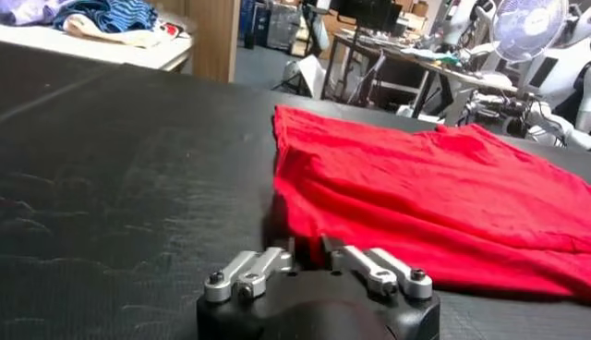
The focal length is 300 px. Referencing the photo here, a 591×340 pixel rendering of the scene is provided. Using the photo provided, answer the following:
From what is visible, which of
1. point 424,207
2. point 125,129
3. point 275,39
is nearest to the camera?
point 424,207

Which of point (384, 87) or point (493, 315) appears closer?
point (493, 315)

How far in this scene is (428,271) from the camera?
24.5 cm

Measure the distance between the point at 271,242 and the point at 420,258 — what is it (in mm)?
126

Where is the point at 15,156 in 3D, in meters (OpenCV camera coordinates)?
(-0.230, -0.012, 0.246)

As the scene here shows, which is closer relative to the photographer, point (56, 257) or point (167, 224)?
point (56, 257)

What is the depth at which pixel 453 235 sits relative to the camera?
24.4 centimetres

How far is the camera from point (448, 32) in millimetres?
2523

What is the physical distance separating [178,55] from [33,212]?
2.198 ft

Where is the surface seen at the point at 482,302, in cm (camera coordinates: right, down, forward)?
(13.3, 9.3, 21.5)

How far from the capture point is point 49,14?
634 mm

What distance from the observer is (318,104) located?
55.8 centimetres

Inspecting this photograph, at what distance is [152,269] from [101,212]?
2.63 inches

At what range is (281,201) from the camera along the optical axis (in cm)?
27.1

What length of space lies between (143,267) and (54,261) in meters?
0.048

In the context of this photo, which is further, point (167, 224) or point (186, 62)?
point (186, 62)

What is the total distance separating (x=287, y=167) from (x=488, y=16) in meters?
2.693

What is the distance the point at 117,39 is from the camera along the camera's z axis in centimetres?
63.7

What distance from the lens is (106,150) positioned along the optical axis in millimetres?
285

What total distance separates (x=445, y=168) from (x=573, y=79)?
180.0 cm

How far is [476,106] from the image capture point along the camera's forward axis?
6.451ft

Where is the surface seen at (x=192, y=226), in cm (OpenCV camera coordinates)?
(-7.6, 4.1, 22.2)

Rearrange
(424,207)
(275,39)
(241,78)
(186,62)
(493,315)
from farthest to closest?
(275,39), (241,78), (186,62), (424,207), (493,315)
